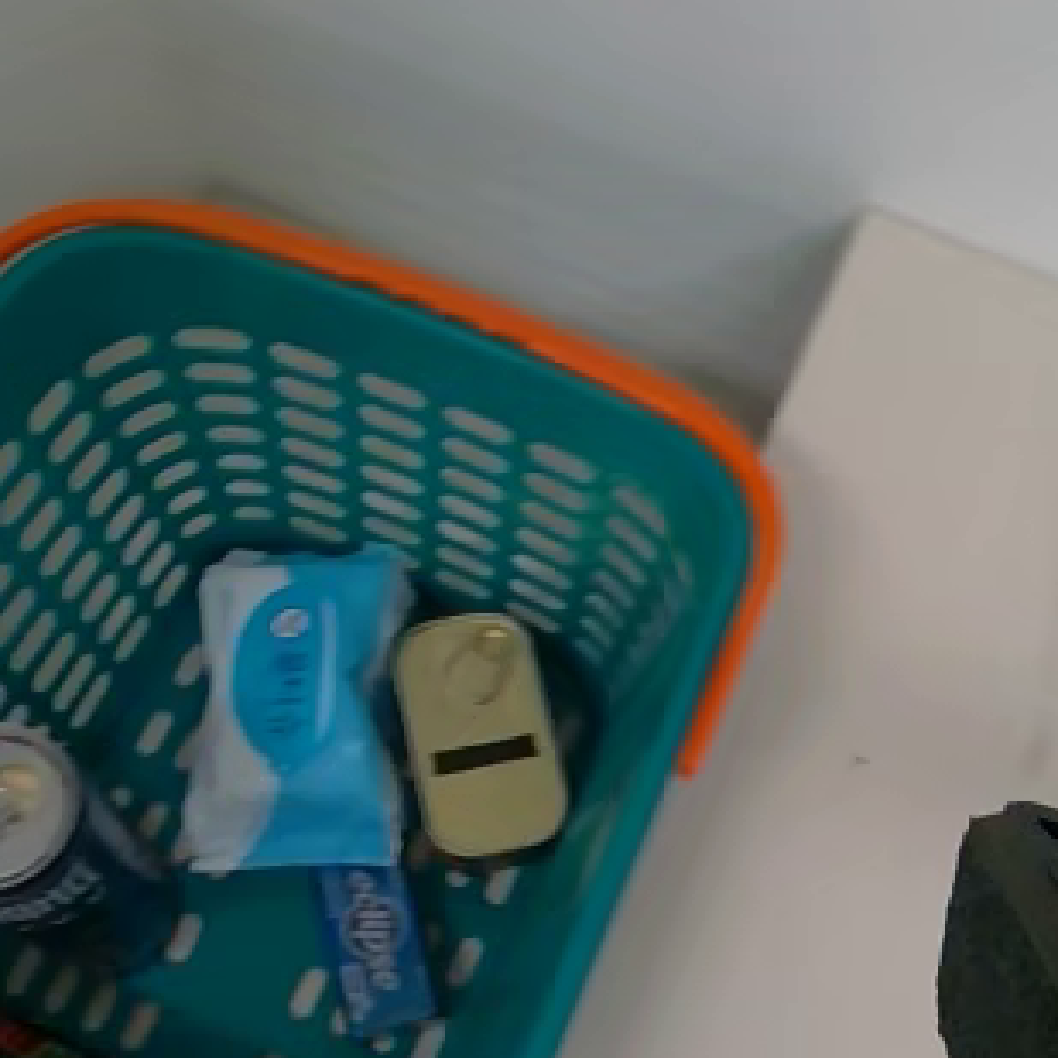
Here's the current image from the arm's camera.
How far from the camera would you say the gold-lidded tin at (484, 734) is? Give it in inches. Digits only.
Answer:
21.3
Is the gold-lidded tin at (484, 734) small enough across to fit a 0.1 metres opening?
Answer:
yes
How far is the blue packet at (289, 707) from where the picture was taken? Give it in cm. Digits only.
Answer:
52.7
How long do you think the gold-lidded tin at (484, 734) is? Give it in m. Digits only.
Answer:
0.103
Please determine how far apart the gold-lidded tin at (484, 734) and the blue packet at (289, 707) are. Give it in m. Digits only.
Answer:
0.078
